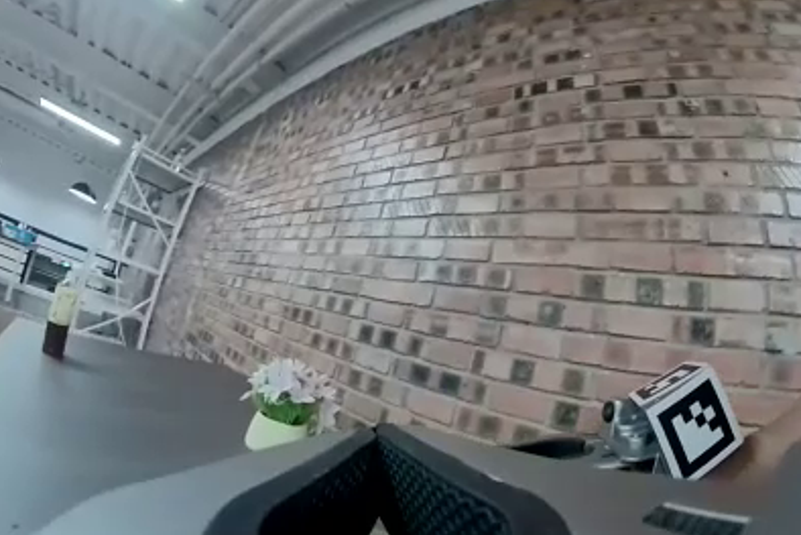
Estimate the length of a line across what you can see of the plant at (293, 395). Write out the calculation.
True size ≈ 13.5 cm
Endpoints: (284, 424), (304, 362)
Size in the image = sqrt((304 - 284)^2 + (424 - 362)^2) = 65 px
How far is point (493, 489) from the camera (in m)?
0.06
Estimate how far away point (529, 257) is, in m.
0.61
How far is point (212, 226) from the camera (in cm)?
190.5
